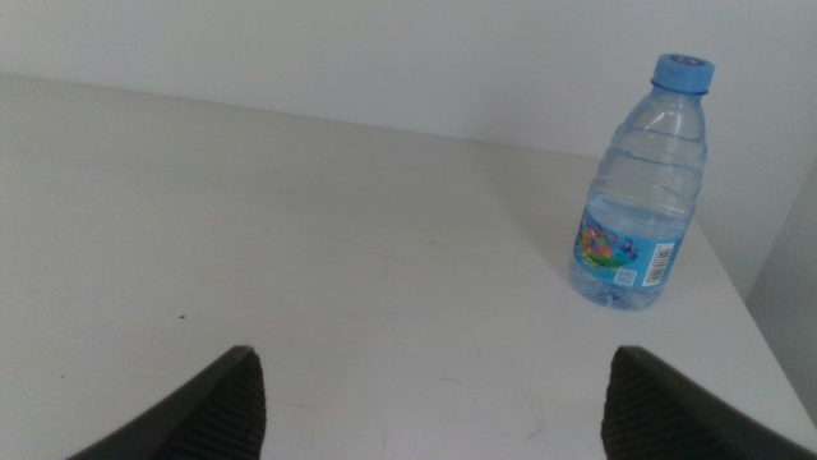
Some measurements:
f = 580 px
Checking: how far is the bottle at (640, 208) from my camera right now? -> Approx. 36.2 cm.
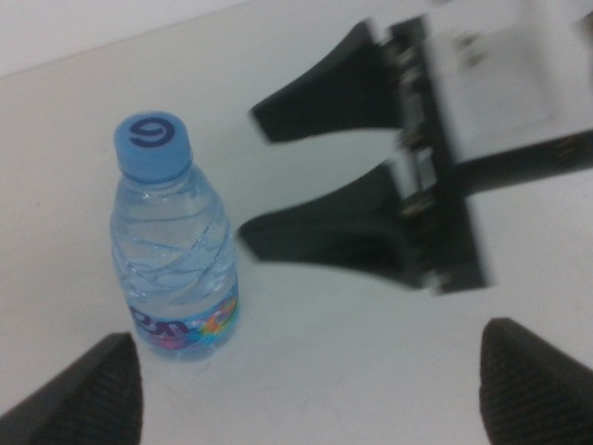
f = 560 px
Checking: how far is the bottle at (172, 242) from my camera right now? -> Approx. 26.9 cm.
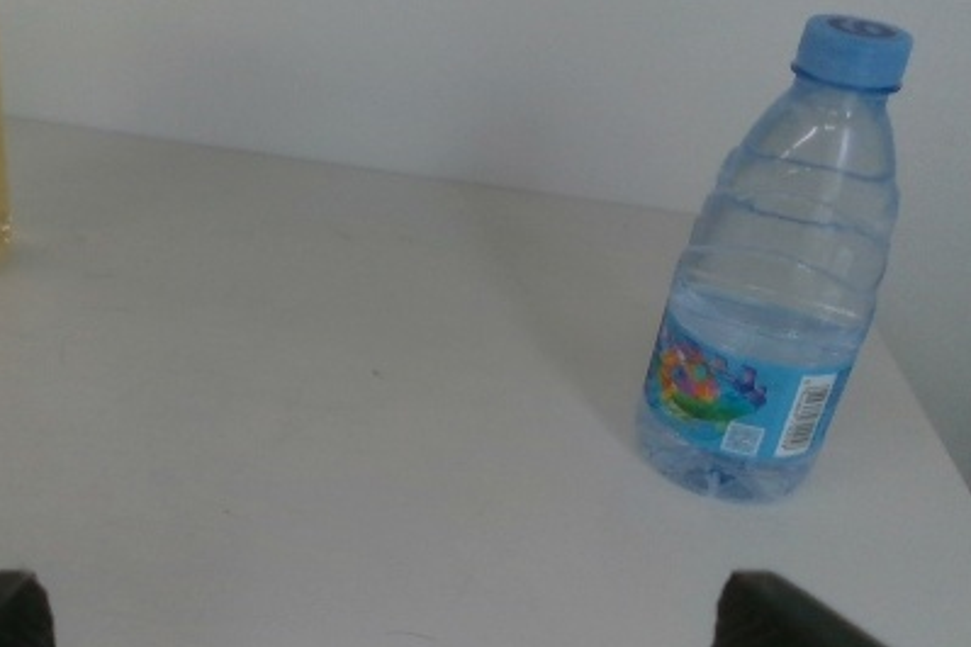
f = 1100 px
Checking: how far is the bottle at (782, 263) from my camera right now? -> Approx. 35.6 cm.
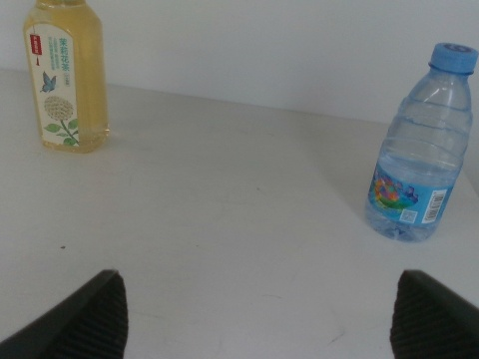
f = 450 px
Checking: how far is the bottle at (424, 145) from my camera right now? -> Approx. 35.7 cm.
